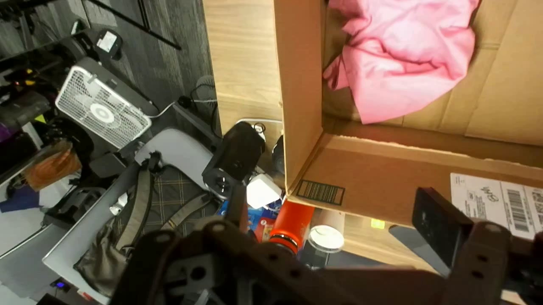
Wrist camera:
Which of these is closer to the viewer: the surface at [443, 184] or the surface at [445, 236]? Answer in a sentence.
Answer: The surface at [445, 236] is closer to the camera.
Work out how far the pink shirt at [407, 64] is from the camera's viewpoint. I need it in millimeters. Tell me briefly.
Answer: 541 millimetres from the camera.
How far from the camera would you say the surface at [183, 54] is? I need it in millimeters. Answer in a sentence.
Answer: Its depth is about 1696 millimetres.
Quick check: how far is the surface at [226, 112] from the pink shirt at [407, 64]? I need it in millimeters. Tell me briefly.
Answer: Estimated: 452 millimetres.
